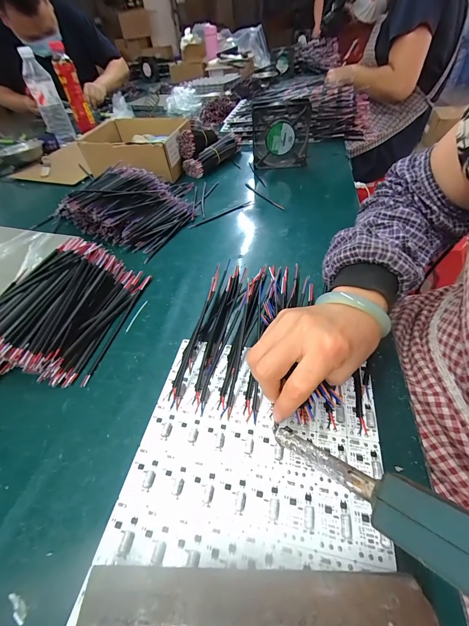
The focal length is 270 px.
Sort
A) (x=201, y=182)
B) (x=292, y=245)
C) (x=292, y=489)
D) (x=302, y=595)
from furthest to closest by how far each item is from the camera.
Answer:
(x=201, y=182) → (x=292, y=245) → (x=292, y=489) → (x=302, y=595)

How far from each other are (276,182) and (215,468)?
2.010 ft

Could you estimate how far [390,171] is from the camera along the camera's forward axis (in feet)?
1.033

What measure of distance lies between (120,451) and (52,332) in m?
0.161

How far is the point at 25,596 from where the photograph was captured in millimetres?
181

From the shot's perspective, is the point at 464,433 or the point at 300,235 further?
the point at 300,235

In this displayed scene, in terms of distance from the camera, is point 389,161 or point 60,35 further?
point 60,35

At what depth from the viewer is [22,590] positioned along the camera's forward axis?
18.3 centimetres

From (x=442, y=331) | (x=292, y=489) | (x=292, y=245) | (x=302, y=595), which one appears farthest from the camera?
(x=292, y=245)

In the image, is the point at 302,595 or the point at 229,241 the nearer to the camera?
the point at 302,595

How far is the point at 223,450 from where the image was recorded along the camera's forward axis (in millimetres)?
231

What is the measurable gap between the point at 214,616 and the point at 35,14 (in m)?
2.073

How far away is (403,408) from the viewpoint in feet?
0.794

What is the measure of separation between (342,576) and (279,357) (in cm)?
13.5

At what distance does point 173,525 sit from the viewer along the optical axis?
7.85 inches

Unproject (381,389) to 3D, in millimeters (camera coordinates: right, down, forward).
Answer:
(141, 73, 256)

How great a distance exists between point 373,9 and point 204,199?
1017mm

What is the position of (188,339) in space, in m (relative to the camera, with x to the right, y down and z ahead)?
(-0.054, 0.032, 0.316)

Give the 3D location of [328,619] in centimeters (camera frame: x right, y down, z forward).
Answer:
(5.2, 17.1, 14.9)

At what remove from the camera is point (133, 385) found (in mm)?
285

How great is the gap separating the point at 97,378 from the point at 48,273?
0.151 m

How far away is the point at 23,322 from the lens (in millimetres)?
297

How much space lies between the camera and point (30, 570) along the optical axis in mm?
190
